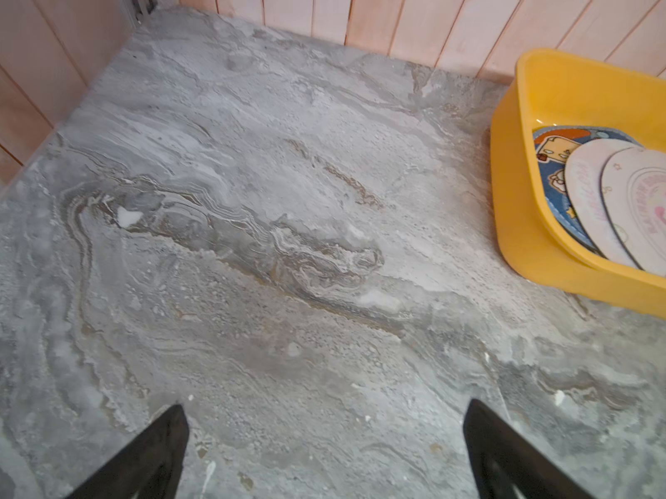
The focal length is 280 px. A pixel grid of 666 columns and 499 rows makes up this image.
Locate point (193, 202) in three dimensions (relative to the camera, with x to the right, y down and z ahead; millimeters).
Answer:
(-127, -40, 252)

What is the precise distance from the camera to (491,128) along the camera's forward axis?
12.99 inches

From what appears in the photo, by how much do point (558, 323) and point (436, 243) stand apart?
12.3cm

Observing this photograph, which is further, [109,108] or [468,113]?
[468,113]

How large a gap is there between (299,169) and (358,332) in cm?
16.1

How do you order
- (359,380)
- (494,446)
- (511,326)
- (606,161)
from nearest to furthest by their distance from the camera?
(494,446) → (359,380) → (511,326) → (606,161)

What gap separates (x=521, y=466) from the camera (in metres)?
0.067

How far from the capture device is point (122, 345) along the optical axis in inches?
7.73

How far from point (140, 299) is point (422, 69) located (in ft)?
1.362

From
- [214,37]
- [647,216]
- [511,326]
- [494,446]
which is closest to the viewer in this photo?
[494,446]

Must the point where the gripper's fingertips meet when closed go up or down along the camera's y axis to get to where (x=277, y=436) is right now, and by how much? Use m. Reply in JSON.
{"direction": "down", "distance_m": 0.067}

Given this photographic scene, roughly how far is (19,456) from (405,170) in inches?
14.30

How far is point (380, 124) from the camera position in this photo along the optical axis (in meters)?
0.330

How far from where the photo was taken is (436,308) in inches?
9.51

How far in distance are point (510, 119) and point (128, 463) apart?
356mm

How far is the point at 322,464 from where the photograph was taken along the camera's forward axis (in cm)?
18.4

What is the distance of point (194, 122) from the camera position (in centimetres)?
29.2

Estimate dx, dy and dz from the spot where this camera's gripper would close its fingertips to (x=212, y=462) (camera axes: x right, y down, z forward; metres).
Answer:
(-0.075, 0.077, 0.082)

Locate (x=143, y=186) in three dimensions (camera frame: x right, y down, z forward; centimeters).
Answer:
(-17.3, -5.4, 25.2)

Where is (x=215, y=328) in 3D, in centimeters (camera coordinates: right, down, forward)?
(-9.0, 5.7, 21.0)

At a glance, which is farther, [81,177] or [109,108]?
[109,108]

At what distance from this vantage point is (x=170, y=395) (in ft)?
0.617

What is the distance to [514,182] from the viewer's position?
0.251m

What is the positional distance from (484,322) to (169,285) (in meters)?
0.262

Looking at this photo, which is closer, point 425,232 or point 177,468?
point 177,468

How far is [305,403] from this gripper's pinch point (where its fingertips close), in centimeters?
11.7

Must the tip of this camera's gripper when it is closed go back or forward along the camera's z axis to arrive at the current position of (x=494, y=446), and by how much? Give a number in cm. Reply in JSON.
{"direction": "back", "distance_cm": 1.8}
